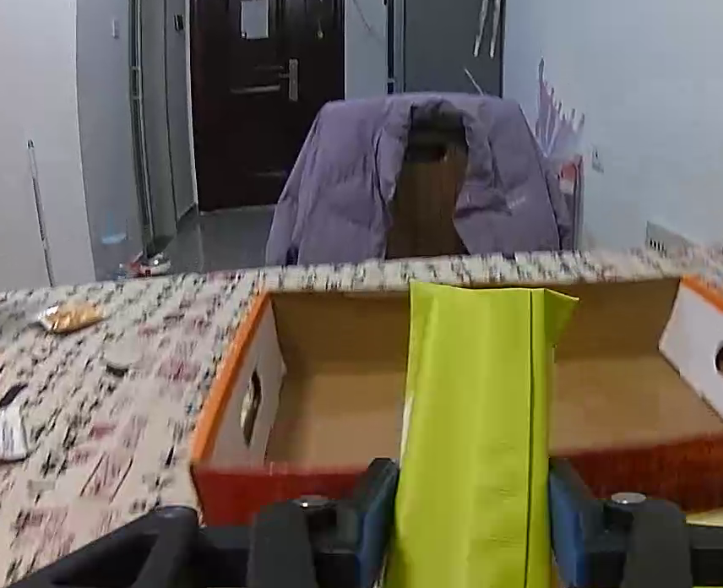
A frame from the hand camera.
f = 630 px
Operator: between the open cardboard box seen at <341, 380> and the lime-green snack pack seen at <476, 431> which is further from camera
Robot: The open cardboard box.
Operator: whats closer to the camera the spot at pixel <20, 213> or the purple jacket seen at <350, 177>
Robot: The purple jacket seen at <350, 177>.
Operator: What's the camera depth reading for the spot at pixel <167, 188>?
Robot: 13.2 feet.
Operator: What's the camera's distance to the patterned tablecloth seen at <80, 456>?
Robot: 1.2 feet.
